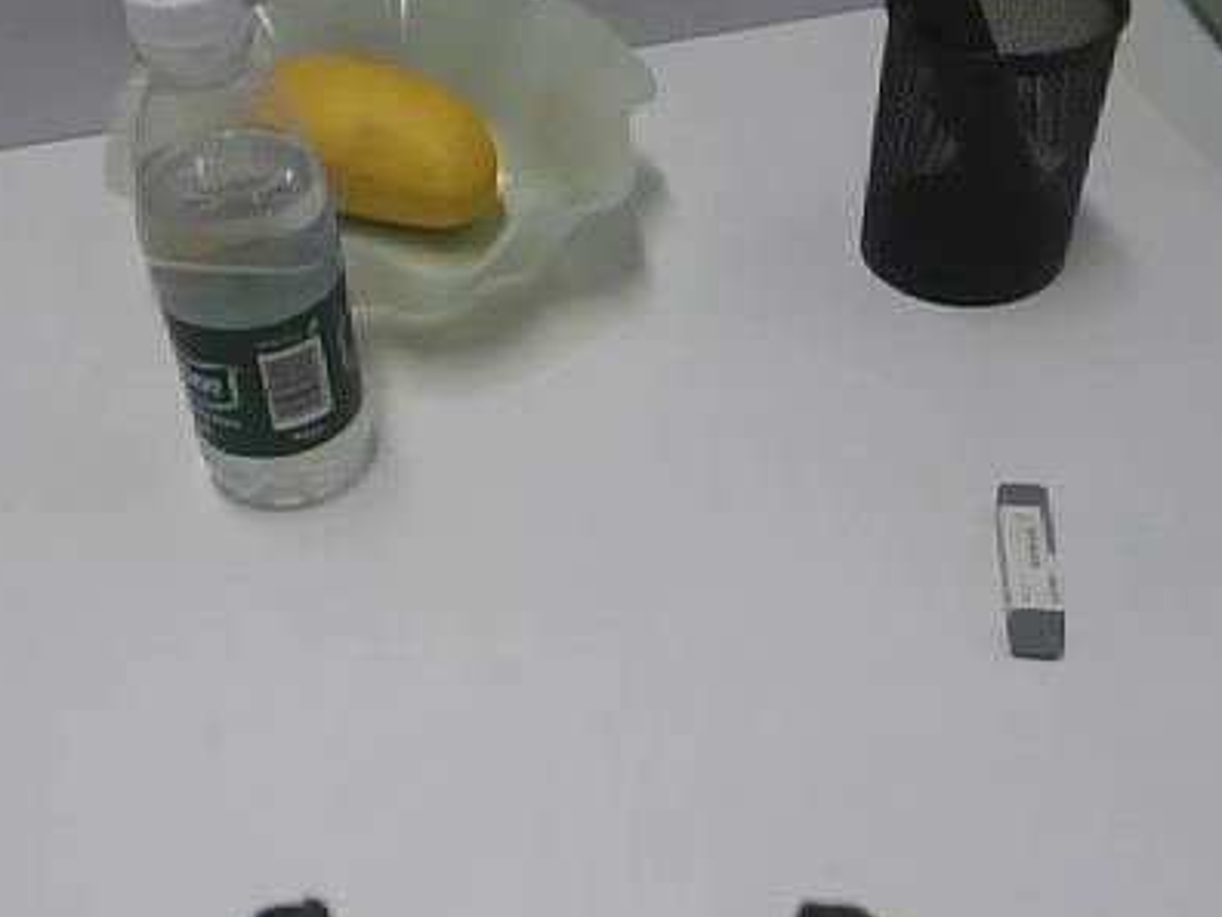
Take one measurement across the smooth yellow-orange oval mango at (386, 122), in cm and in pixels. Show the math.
Actual span ≈ 5.9 cm
Edges: (369, 218), (396, 69)
Apparent span = √((396 − 369)² + (218 − 69)²) = 151 px
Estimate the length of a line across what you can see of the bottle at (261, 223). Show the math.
Actual span ≈ 5.5 cm
Edges: (147, 253), (332, 206)
Apparent span = √((332 − 147)² + (253 − 206)²) = 191 px
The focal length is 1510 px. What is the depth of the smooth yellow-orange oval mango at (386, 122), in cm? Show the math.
Depth = focal length × actual span ÷ apparent span = 1510 × 5.9 ÷ 151 = 59.0 cm
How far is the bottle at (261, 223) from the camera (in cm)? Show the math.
Depth = focal length × actual span ÷ apparent span = 1510 × 5.5 ÷ 191 = 43.5 cm
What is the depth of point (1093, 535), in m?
0.485
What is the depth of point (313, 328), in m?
0.452
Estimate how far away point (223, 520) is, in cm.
51.1
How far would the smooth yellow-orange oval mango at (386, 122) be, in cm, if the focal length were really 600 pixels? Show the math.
Depth = focal length × actual span ÷ apparent span = 600 × 5.9 ÷ 151 = 23.4 cm
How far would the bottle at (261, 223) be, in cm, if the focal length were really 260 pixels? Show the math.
Depth = focal length × actual span ÷ apparent span = 260 × 5.5 ÷ 191 = 7.5 cm
